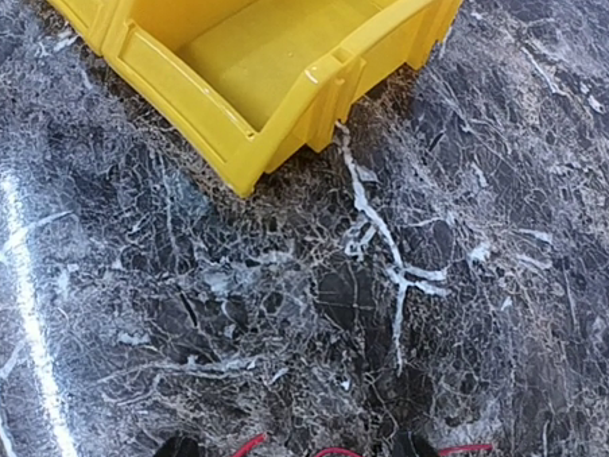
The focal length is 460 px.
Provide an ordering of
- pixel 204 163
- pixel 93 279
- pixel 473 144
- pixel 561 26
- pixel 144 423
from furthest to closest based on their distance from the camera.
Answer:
pixel 561 26 → pixel 473 144 → pixel 204 163 → pixel 93 279 → pixel 144 423

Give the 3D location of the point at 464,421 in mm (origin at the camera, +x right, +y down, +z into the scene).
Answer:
(79, 95, 205)

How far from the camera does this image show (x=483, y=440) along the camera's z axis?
7.97 inches

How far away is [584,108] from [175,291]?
0.293 metres

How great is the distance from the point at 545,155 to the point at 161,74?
0.754 feet

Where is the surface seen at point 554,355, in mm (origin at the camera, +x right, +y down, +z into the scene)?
(136, 69, 220)

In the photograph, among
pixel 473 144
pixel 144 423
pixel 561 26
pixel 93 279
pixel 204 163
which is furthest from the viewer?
pixel 561 26

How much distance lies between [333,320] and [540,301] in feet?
0.384

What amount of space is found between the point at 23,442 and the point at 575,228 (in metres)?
0.325

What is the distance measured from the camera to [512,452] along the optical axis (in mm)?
201

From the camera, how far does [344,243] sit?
0.758 ft

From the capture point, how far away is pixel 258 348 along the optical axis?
8.24 inches

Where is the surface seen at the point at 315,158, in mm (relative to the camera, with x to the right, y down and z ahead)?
(6, -37, 246)

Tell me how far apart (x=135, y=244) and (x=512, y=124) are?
23.3 cm

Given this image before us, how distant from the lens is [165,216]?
227 mm

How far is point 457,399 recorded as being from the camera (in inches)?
8.21

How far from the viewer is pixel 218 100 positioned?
7.98 inches

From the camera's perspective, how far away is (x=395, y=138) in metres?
0.255

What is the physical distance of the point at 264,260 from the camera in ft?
0.735

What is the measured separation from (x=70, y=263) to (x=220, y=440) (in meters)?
0.114

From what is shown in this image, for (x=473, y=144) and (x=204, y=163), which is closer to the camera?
(x=204, y=163)

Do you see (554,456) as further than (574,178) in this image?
No
